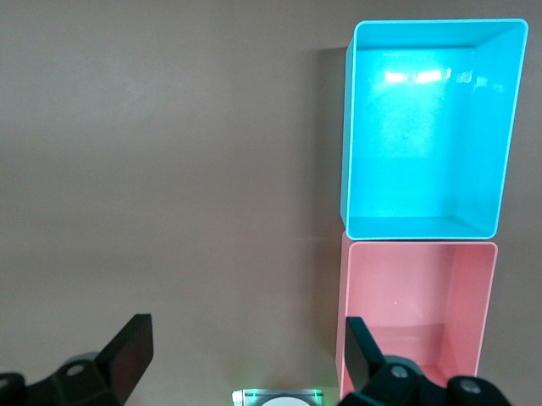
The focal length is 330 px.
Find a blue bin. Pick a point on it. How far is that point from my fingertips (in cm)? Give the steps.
Where the fingertips would meet: pixel (251, 323), depth ~ 16.4 cm
Blue bin: pixel (432, 85), depth ~ 56.0 cm
Ahead = object depth - fingertip depth = 56.0 - 16.4 = 39.6 cm
Right of the fingertips ~ 28.5 cm
Down from the fingertips ~ -26.5 cm
Total distance = sqrt(ahead**2 + right**2 + down**2) = sqrt(39.6**2 + 28.5**2 + (-26.5)**2) = 55.5 cm
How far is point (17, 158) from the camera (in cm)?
59.9
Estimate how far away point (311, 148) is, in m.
0.588
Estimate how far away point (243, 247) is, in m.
0.634
